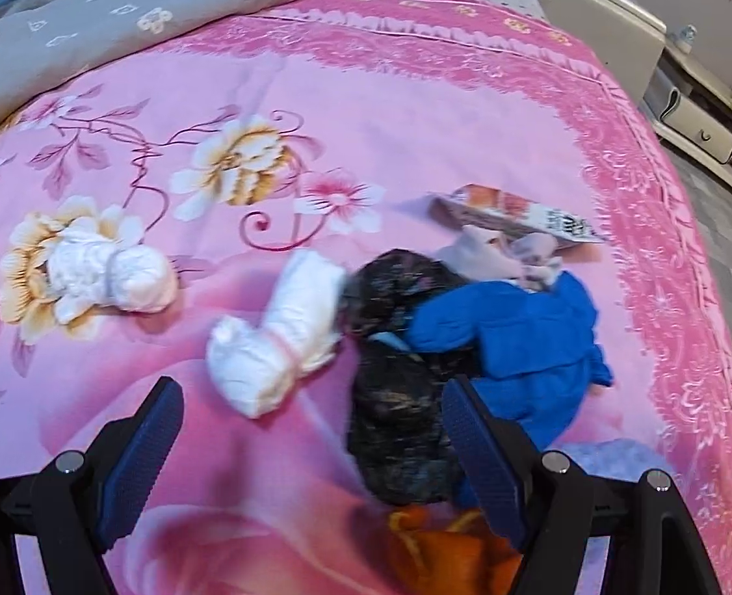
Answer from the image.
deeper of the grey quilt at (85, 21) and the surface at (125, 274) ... the grey quilt at (85, 21)
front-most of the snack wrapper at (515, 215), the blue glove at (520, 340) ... the blue glove
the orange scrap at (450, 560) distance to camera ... 13 centimetres
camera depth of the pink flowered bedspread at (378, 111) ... 33 centimetres
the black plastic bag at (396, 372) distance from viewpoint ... 17 centimetres
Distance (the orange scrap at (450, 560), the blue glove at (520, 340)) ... 11 centimetres
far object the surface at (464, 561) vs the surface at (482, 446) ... the surface at (464, 561)
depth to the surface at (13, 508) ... 5 centimetres
